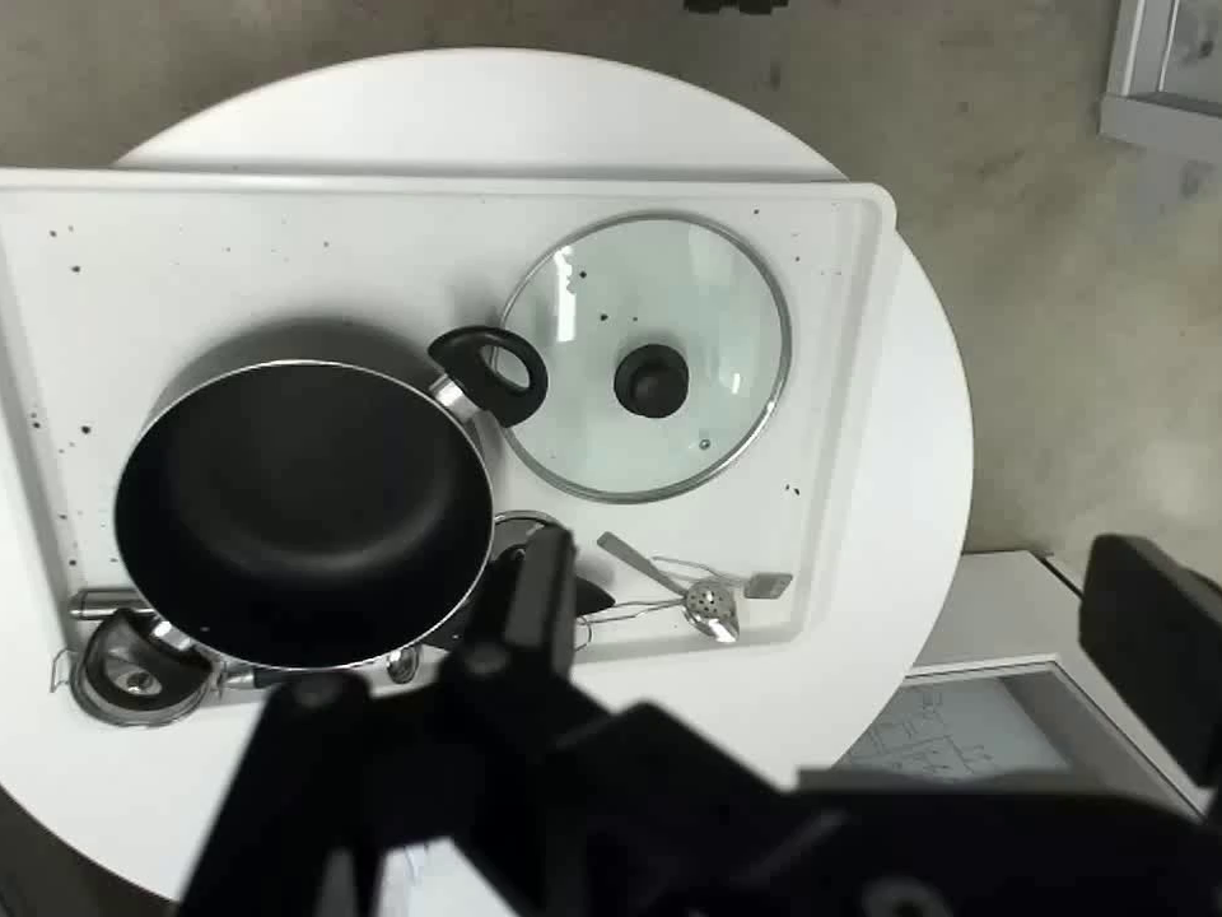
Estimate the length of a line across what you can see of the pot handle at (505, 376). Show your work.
Actual span ≈ 7.5 cm
Edge pixels: (457, 328), (538, 409)
Span in pixels = √((538 - 457)² + (409 - 328)²) = 115 px
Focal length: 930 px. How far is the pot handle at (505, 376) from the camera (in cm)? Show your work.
Depth = focal length × actual span / span in pixels = 930 × 7.5 / 115 = 60.7 cm
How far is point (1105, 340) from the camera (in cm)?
173.5
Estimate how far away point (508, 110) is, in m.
0.640
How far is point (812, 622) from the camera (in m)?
0.897
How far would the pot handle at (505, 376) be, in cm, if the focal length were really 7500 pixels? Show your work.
Depth = focal length × actual span / span in pixels = 7500 × 7.5 / 115 = 489.1 cm
